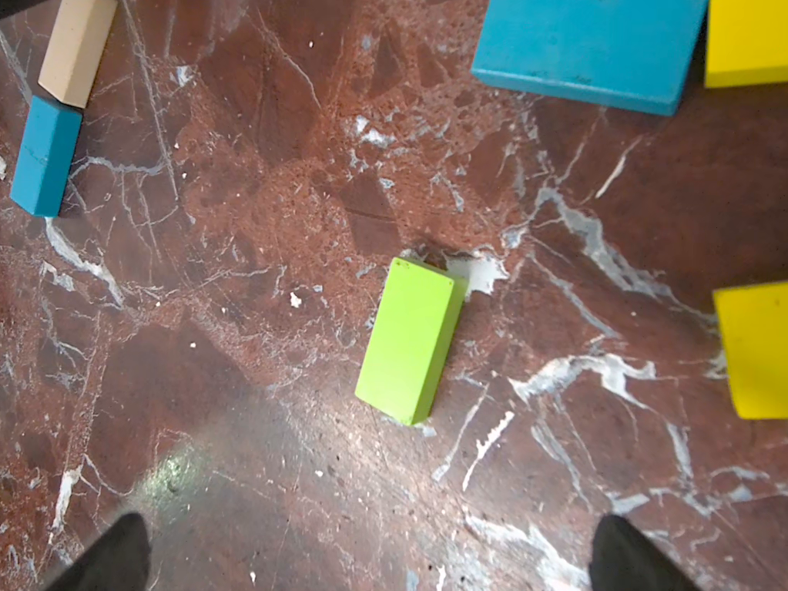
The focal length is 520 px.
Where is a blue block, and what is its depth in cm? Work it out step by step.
Location: (45, 156)
Edge pixels: (32, 214), (58, 103)
Size in pixels = √((58 - 32)² + (214 - 103)²) = 114 px
Actual size ≈ 6.1 cm
Distance = focal length · actual size / size in pixels = 520 · 6.1 / 114 = 27.8 cm
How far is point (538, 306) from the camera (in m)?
0.170
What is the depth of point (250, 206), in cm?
23.3
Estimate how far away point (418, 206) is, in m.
0.192
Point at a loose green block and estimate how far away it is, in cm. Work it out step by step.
Location: (410, 337)
Edge pixels: (387, 414), (431, 267)
Size in pixels = √((431 - 387)² + (414 - 267)²) = 153 px
Actual size ≈ 5.0 cm
Distance = focal length · actual size / size in pixels = 520 · 5.0 / 153 = 17.0 cm
